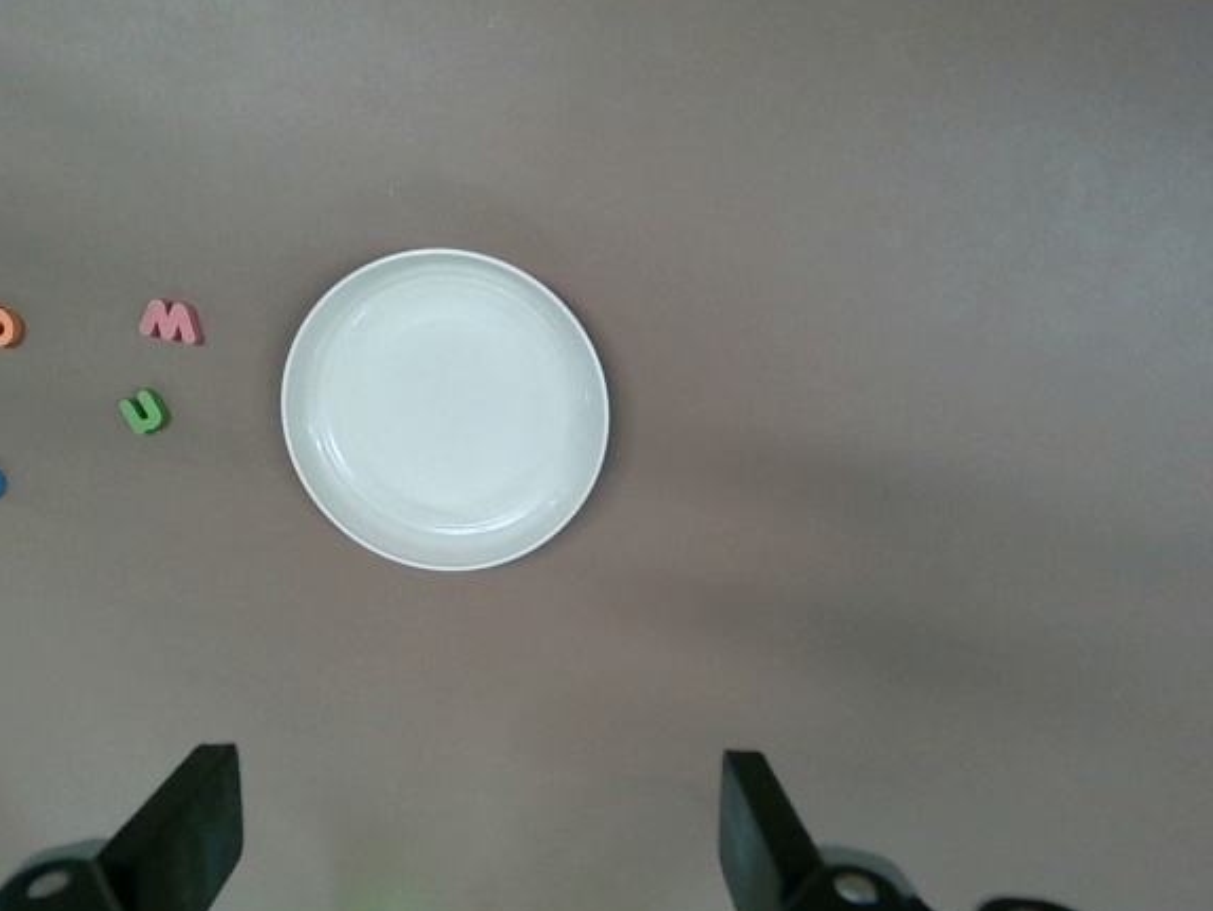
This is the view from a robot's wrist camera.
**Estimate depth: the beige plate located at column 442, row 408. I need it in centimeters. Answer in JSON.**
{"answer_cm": 51.3}

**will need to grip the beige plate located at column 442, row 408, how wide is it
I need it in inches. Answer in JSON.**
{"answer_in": 7.8}

